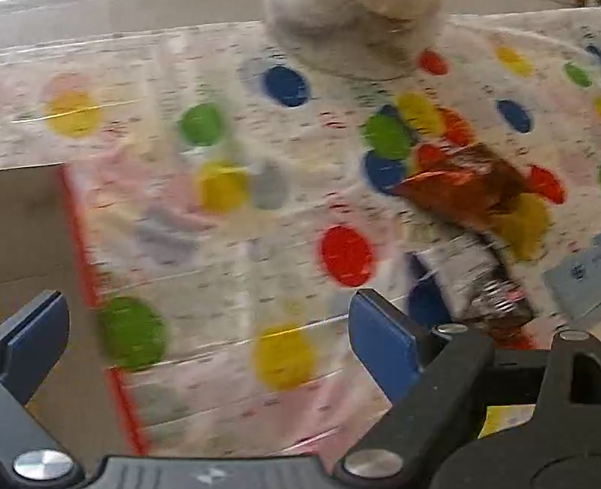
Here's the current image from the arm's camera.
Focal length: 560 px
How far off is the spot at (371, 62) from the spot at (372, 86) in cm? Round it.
approximately 3 centimetres
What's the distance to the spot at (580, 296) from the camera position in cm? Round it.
approximately 43 centimetres
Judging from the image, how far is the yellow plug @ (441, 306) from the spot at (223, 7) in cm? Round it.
The camera can't see the yellow plug from here.
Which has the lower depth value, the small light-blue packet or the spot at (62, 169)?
the spot at (62, 169)
